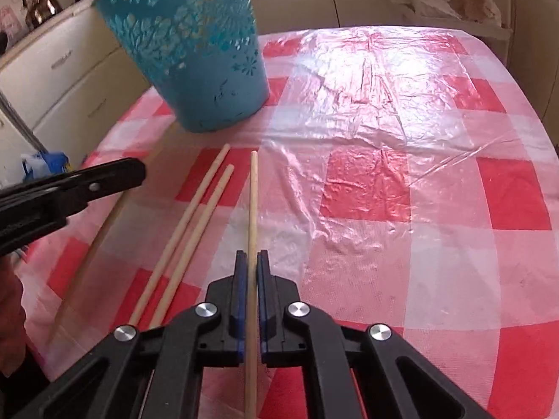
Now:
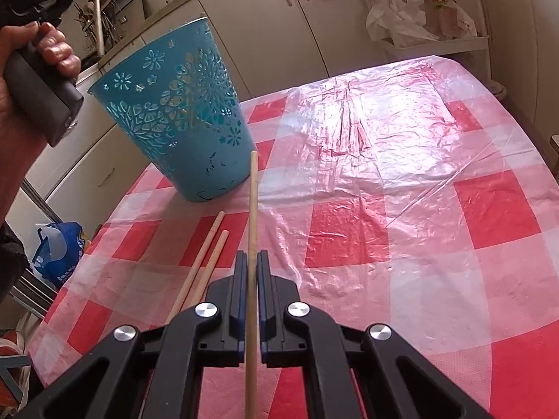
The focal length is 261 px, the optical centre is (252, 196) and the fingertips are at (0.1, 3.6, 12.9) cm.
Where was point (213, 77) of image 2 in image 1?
[236, 0]
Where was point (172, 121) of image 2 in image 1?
[184, 39]
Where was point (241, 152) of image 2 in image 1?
[255, 83]
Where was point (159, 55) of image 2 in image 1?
out of view
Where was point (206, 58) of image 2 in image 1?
out of view
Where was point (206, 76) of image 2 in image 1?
out of view
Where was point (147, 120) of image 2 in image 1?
[156, 36]
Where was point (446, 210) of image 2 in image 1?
[468, 183]
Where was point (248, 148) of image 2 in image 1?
[262, 80]
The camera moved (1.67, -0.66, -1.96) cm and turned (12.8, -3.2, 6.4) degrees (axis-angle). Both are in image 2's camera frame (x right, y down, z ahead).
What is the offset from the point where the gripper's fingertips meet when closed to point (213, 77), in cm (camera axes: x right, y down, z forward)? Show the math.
In image 1: (236, 0)
Lens distortion: too large to triangulate
Estimated depth ≈ 20.6 cm
Right of the camera ≈ -3.3 cm
Down from the camera ≈ -10.2 cm
From the fingertips = (right, down, depth) − fingertips = (-3.3, -10.2, 20.6) − (0.1, 3.6, 12.9) = (-3.4, -13.8, 7.7) cm
If I closed now, would that point be between the fingertips? no
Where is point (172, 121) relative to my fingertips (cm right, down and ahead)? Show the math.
In image 1: (184, 39)
Lens distortion: too large to triangulate
Estimated depth ≈ 20.1 cm
Right of the camera ≈ -6.6 cm
Down from the camera ≈ -6.2 cm
From the fingertips = (right, down, depth) − fingertips = (-6.6, -6.2, 20.1) − (0.1, 3.6, 12.9) = (-6.7, -9.8, 7.2) cm
If I closed now, would that point be between the fingertips? no
